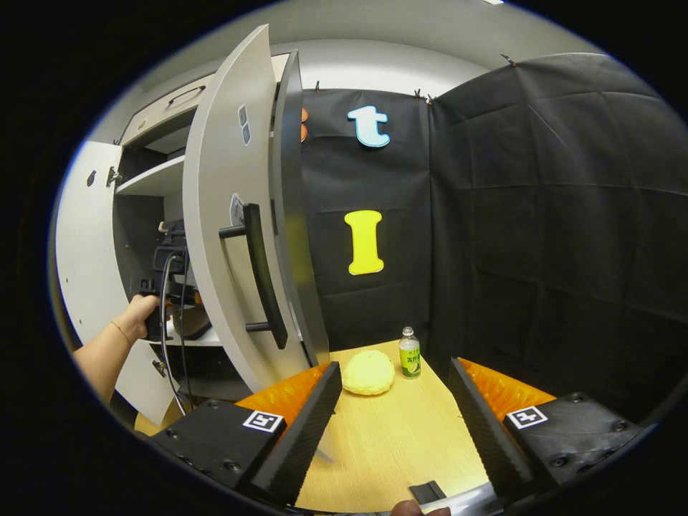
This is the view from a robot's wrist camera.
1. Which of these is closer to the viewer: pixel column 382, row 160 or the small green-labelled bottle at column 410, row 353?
small green-labelled bottle at column 410, row 353
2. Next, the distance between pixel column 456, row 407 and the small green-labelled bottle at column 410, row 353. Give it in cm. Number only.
25.5
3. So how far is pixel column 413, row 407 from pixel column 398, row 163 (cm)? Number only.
117.4
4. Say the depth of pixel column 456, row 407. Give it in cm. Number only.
48.6
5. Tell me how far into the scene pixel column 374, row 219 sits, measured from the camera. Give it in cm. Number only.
107.4
